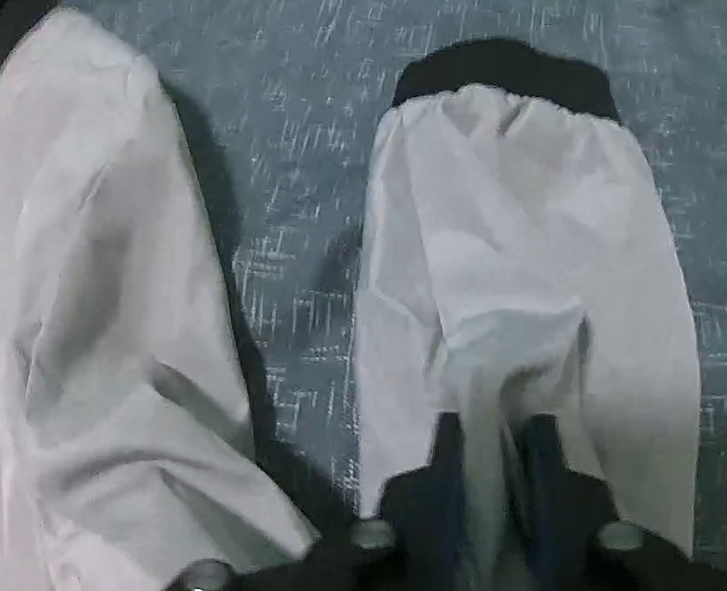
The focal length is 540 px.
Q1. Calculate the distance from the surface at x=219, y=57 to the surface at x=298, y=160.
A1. ~9.8 cm

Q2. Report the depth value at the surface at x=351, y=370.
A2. ~18.9 cm

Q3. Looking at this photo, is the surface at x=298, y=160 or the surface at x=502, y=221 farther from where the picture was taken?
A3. The surface at x=298, y=160

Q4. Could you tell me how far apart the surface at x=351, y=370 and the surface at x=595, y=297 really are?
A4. ~8.7 cm

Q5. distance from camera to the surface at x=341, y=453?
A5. ~17.7 cm

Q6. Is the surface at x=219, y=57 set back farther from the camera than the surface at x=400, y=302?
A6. Yes

